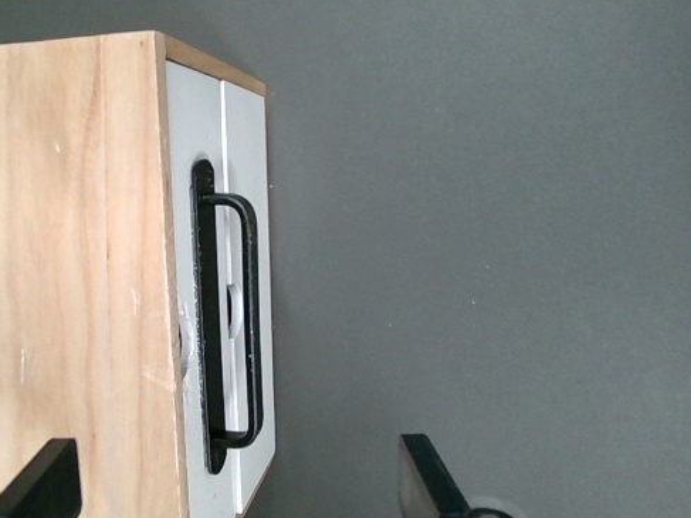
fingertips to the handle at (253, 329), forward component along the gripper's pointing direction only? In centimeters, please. around 22.5 centimeters
